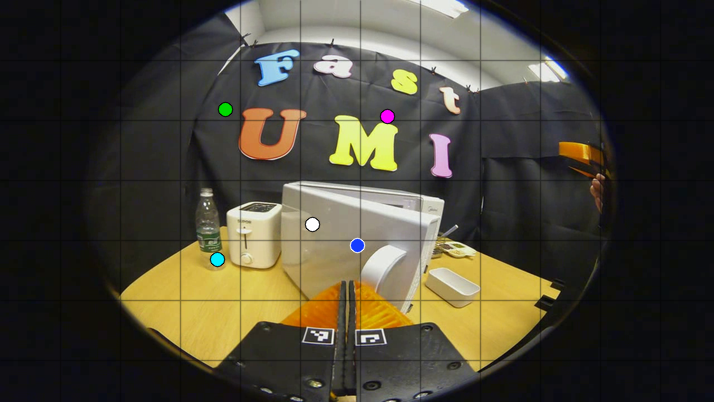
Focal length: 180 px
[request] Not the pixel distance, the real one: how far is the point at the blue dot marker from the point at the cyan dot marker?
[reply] about 36.3 cm
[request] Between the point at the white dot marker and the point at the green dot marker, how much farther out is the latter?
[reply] about 32.0 cm
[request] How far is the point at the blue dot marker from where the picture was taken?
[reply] about 17.4 cm
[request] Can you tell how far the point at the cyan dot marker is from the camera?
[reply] about 30.6 cm
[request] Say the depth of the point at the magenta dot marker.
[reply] about 83.9 cm
